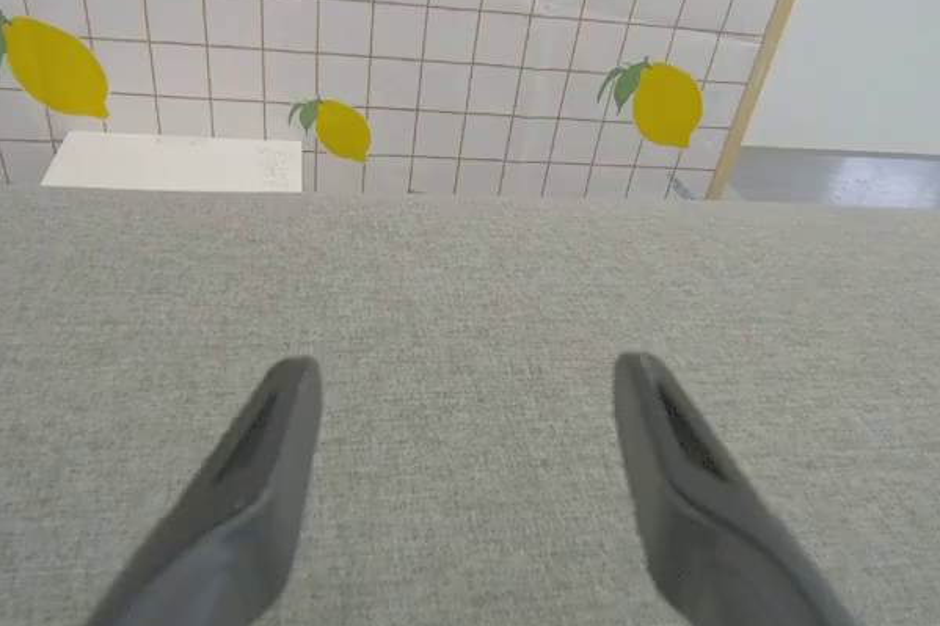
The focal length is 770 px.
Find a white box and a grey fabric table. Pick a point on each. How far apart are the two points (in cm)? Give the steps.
White box: at (173, 163), depth: about 70.4 cm
Grey fabric table: at (440, 292), depth: about 22.1 cm
Difference in the image plane: about 27.6 cm
Depth difference = 70.4 - 22.1 = 48.3 cm
Total distance = sqrt(difference in the image plane^2 + depth difference^2) = sqrt(27.6^2 + 48.3^2) = 55.6 cm
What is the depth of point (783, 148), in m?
1.05
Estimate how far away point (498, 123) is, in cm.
77.4
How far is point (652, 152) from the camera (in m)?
0.82
